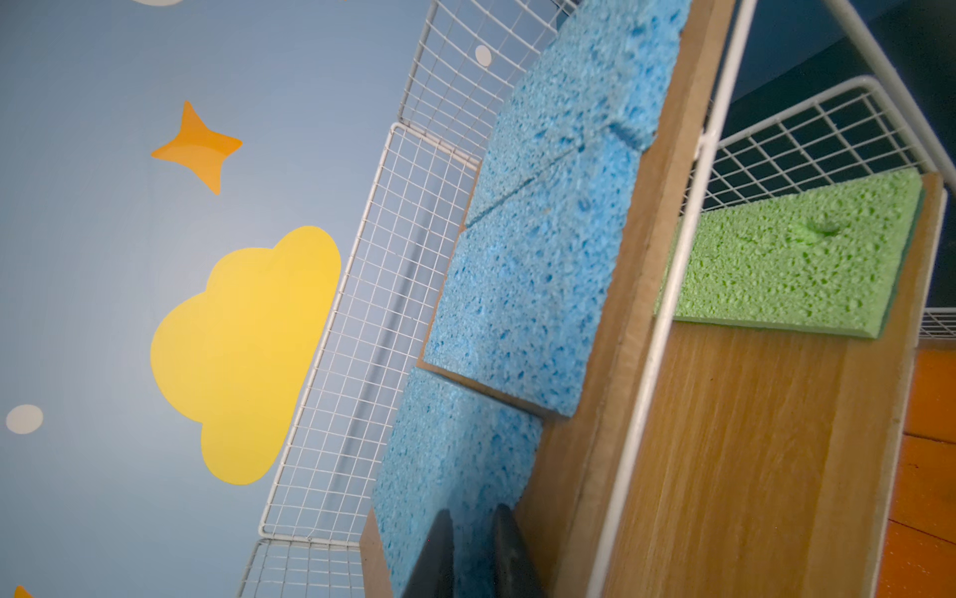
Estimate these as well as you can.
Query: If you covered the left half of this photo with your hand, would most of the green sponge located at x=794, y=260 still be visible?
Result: yes
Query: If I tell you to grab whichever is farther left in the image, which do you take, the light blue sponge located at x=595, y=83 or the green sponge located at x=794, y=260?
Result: the light blue sponge
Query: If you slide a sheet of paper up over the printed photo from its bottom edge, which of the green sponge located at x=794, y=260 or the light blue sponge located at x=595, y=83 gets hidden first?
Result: the green sponge
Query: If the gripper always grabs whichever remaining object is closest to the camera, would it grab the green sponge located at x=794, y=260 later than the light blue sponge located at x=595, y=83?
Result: yes
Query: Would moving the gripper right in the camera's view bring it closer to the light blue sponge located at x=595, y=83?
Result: yes
